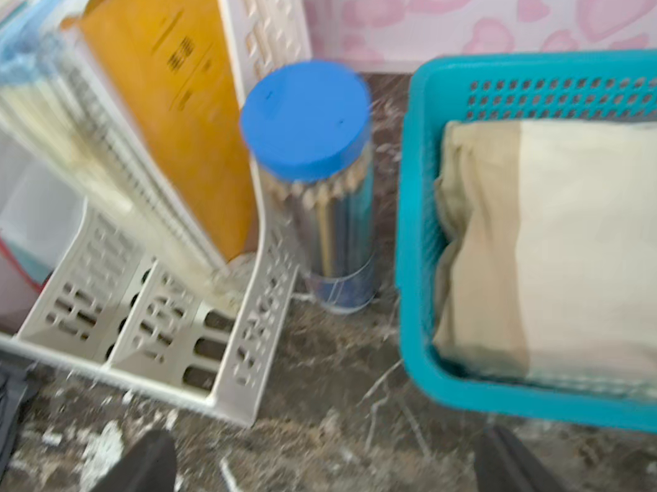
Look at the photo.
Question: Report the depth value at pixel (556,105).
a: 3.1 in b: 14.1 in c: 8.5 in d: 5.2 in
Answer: b

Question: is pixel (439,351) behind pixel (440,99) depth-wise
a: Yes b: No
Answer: b

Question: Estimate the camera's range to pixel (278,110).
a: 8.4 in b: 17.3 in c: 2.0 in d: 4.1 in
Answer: a

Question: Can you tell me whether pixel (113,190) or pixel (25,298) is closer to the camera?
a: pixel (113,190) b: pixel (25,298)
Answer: a

